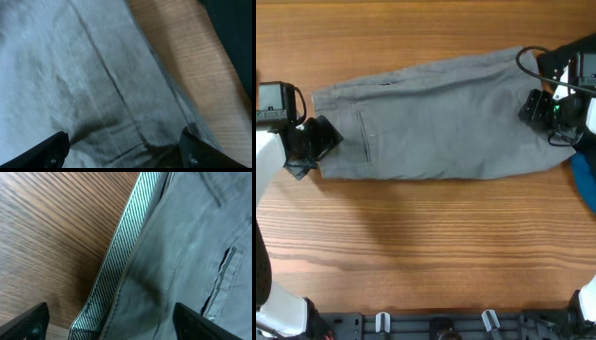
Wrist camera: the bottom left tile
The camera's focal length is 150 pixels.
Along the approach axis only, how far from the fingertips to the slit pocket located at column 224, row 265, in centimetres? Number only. 8.1
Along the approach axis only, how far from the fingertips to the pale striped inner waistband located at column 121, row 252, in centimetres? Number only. 4.2
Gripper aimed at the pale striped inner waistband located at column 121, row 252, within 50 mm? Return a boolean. True
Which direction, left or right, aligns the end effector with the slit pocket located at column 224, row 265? right
